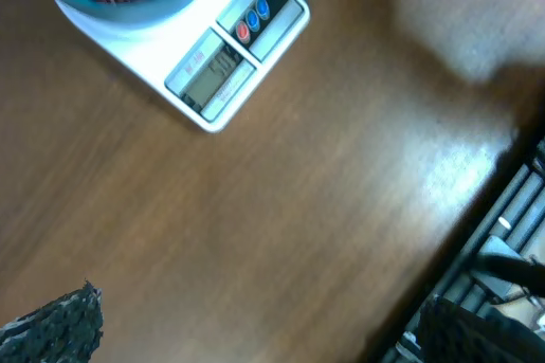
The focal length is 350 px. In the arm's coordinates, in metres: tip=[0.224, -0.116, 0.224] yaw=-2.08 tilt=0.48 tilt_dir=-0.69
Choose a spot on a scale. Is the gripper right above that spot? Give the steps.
Scale: pixel (203, 47)
Where the gripper would land: (241, 230)
Gap right in the image ≈ -0.036 m
Gap up in the image ≈ 0.164 m
Image right, in the arm's axes = (cos(yaw), sin(yaw)) = (cos(-2.08), sin(-2.08)) = (-0.487, -0.873)
Image up, in the arm's axes = (-sin(yaw), cos(yaw)) = (0.873, -0.487)
Move = gap right · image right + gap up · image up = -0.036 · (-0.487, -0.873) + 0.164 · (0.873, -0.487) = (0.161, -0.048) m
Goal = tip + move = (0.224, -0.116) + (0.161, -0.048) = (0.385, -0.164) m
Distance to move = √(0.161² + (-0.048)²) = 0.168 m
Lined up (within 0.02 m)? 0.168 ≥ 0.02, so no
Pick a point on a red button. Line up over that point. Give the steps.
Red button: pixel (242, 31)
Where the gripper would land: (241, 230)
Gap right in the image ≈ -0.002 m
Gap up in the image ≈ 0.181 m
Image right, in the arm's axes = (cos(yaw), sin(yaw)) = (cos(-2.08), sin(-2.08)) = (-0.487, -0.873)
Image up, in the arm's axes = (-sin(yaw), cos(yaw)) = (0.873, -0.487)
Move = gap right · image right + gap up · image up = -0.002 · (-0.487, -0.873) + 0.181 · (0.873, -0.487) = (0.159, -0.086) m
Goal = tip + move = (0.224, -0.116) + (0.159, -0.086) = (0.383, -0.202) m
Distance to move = √(0.159² + (-0.086)²) = 0.181 m
Lined up before moving (within 0.02 m)? 0.181 ≥ 0.02, so no
